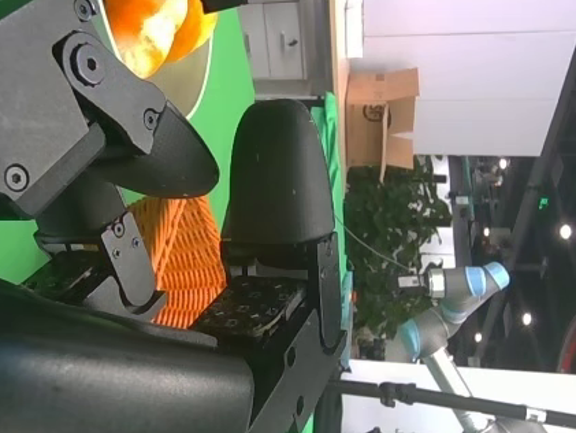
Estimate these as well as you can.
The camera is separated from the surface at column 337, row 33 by 6.8 feet.
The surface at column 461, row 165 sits 18.3 feet from the camera.
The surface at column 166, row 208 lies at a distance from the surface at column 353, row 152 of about 7.4 feet.
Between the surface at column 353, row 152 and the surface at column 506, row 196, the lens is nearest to the surface at column 353, row 152.
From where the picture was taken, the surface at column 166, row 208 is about 1.3 feet away.
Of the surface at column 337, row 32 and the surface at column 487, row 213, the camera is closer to the surface at column 337, row 32.
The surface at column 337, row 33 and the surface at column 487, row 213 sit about 13.4 feet from each other.
